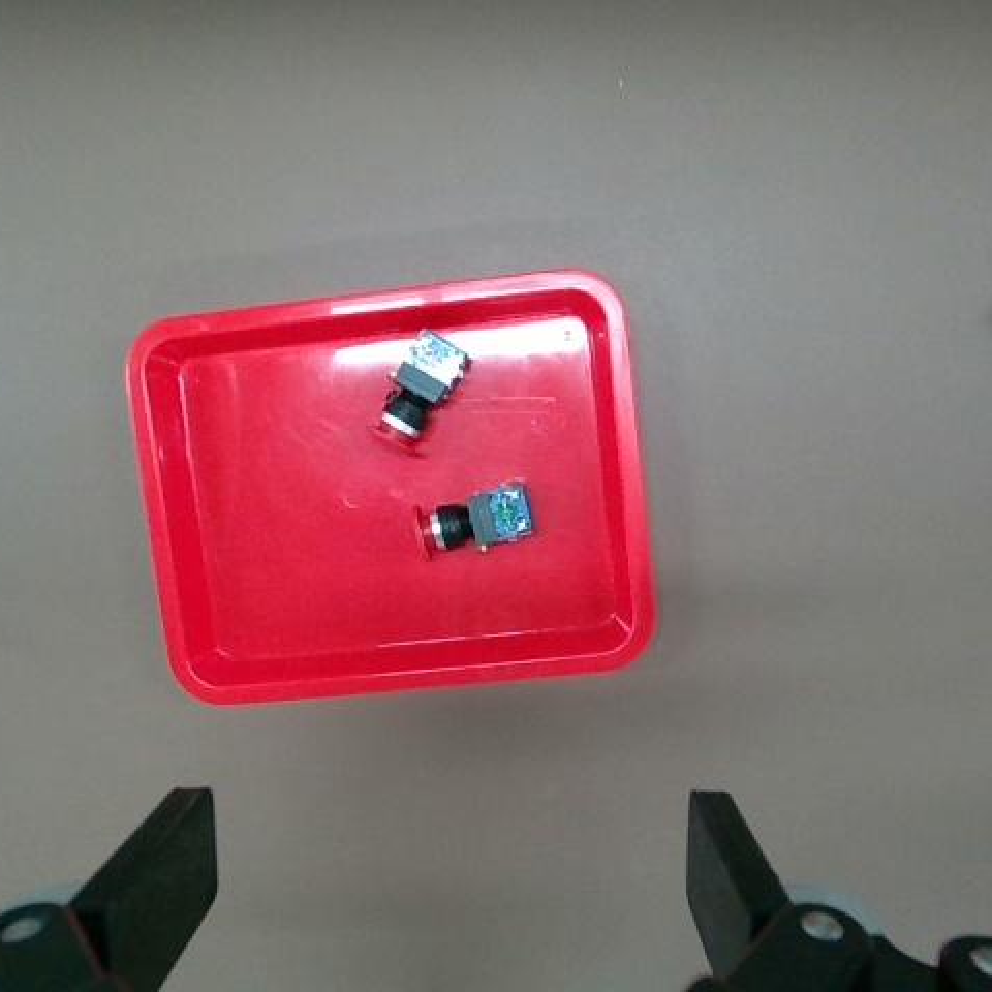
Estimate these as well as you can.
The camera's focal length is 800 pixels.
Fingertips to the glossy red tray near <201, 621>, what's the distance?
a) 85 centimetres
b) 162 centimetres
c) 23 centimetres
d) 44 centimetres

d)

